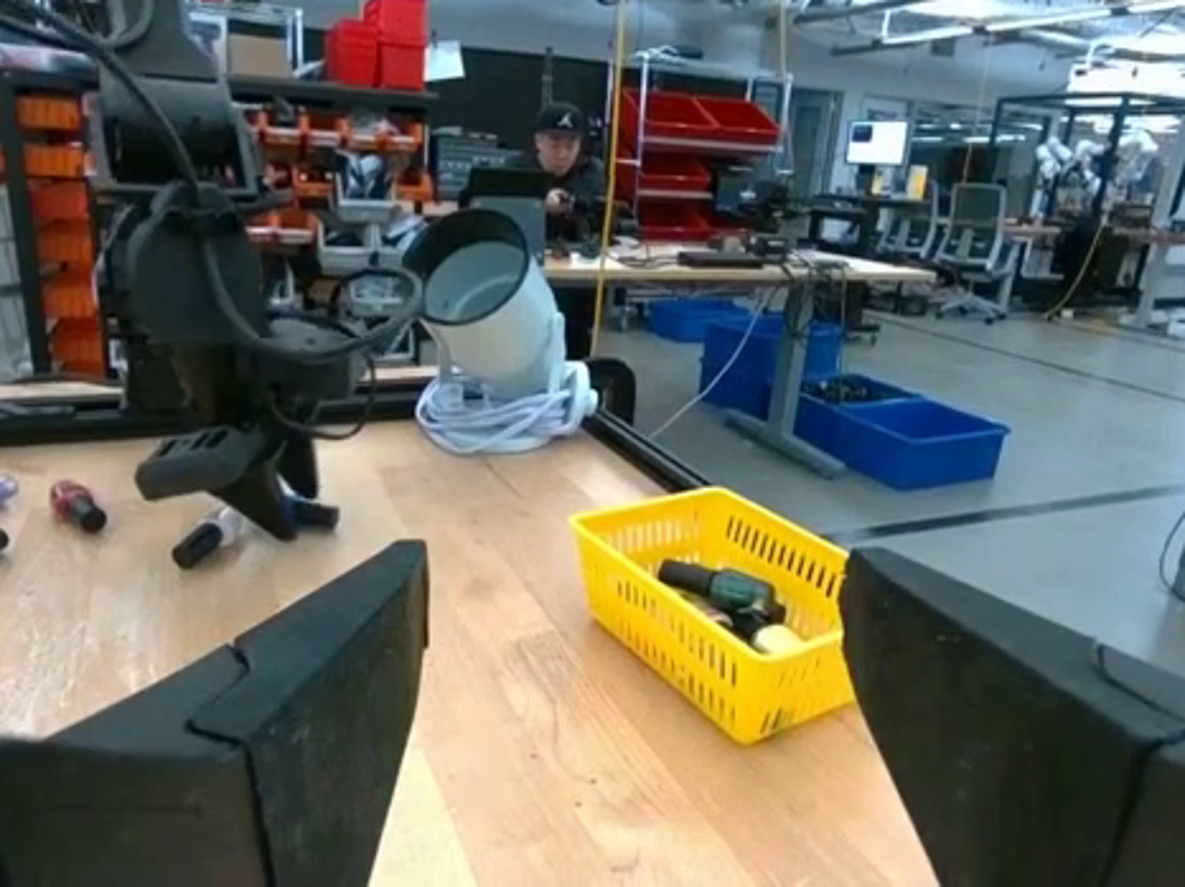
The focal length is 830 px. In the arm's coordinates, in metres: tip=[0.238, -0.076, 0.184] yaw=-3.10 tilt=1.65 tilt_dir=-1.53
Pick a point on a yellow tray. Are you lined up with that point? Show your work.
Yellow tray: pixel (756, 692)
Where the gripper would land if lowered straight down: below the picture
Error right in the picture ≈ 0.083 m
Error up in the picture ≈ 0.201 m
Picture right, in the arm's axes = (cos(yaw), sin(yaw)) = (cos(-3.10), sin(-3.10)) = (-0.999, -0.042)
Picture up, in the arm's axes = (-sin(yaw), cos(yaw)) = (0.042, -0.999)
Move = error right · picture right + error up · picture up = 0.083 · (-0.999, -0.042) + 0.201 · (0.042, -0.999) = (-0.074, -0.204) m
New position = tip + move = (0.238, -0.076) + (-0.074, -0.204) = (0.164, -0.280) m
Length of the move = √((-0.074)² + (-0.204)²) = 0.217 m
Lined up (within 0.02 m)? 0.217 ≥ 0.02, so no
